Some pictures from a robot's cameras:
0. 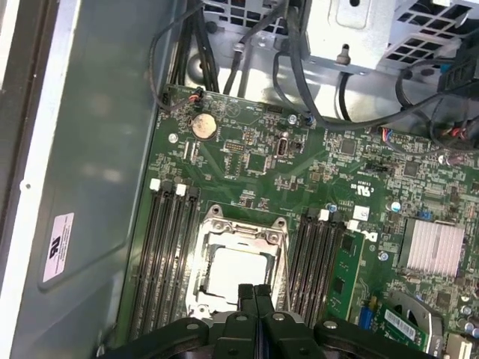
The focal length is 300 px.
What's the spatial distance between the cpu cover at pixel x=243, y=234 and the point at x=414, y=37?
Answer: 20 cm.
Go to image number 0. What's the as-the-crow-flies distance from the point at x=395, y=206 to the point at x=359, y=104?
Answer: 10 cm.
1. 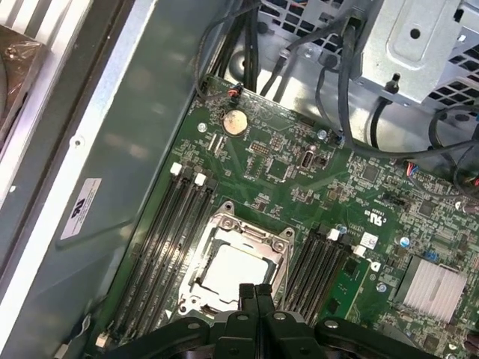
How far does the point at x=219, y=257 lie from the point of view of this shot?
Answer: 24 cm.
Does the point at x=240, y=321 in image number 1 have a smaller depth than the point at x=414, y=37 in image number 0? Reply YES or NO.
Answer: YES.
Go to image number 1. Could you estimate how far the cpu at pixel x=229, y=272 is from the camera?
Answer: 24 cm.
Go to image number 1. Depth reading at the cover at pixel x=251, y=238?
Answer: 24 cm.
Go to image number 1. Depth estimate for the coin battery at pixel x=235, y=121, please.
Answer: 24 cm.
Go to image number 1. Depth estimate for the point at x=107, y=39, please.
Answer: 10 cm.
